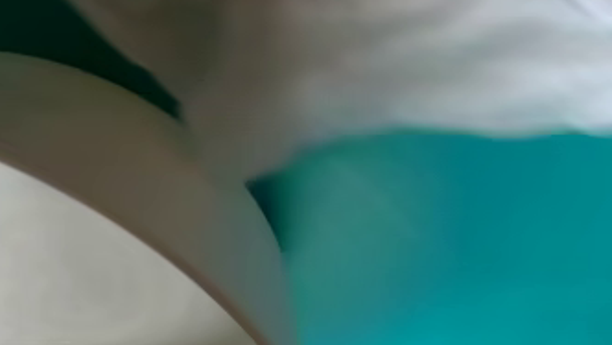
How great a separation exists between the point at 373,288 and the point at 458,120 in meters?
0.058

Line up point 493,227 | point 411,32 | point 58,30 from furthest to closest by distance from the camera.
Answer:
point 493,227
point 58,30
point 411,32

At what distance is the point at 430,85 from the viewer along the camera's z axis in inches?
3.39

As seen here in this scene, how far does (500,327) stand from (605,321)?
0.085 ft

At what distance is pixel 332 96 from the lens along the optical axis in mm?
89

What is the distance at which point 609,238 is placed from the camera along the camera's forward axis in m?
0.128

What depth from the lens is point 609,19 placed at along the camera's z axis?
7.6cm

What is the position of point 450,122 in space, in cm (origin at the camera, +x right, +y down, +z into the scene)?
(2.1, -0.7, 8.9)

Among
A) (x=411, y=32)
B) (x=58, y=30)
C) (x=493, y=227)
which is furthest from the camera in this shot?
(x=493, y=227)

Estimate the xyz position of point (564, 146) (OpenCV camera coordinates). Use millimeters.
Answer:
(50, -5, 116)

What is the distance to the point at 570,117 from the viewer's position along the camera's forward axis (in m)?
0.086

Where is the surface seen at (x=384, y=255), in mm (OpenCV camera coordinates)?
(17, 18, 131)

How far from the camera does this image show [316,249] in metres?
0.130

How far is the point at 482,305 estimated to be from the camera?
13.9 cm

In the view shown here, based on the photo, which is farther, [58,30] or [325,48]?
[58,30]

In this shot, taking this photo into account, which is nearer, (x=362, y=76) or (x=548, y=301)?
(x=362, y=76)

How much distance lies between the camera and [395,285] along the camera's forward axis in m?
0.135

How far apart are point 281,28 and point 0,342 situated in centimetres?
8.8

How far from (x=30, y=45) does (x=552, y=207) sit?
10.5 centimetres

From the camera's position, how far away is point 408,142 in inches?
4.57

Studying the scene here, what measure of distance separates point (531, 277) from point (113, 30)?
0.101m

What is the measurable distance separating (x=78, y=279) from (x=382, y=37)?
0.242 ft

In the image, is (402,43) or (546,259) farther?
(546,259)
